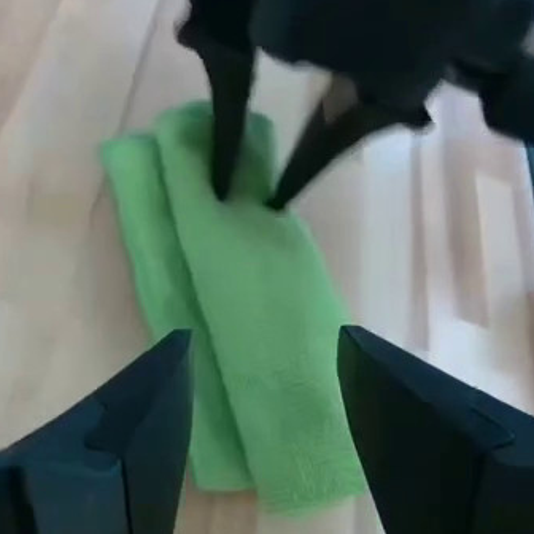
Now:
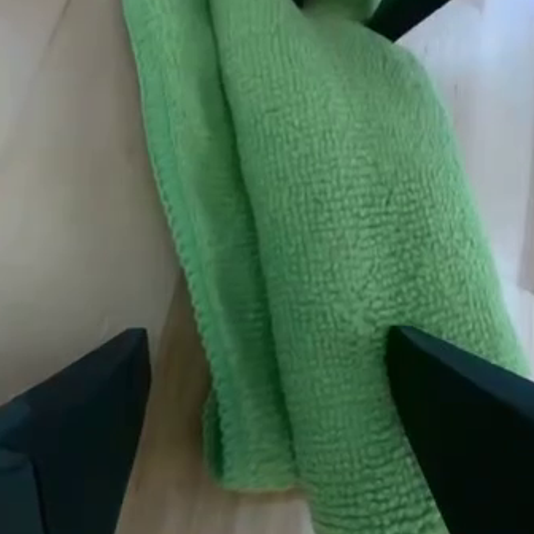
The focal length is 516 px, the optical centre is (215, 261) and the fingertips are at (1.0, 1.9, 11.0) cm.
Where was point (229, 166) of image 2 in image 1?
[187, 298]
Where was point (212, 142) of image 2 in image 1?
[174, 286]
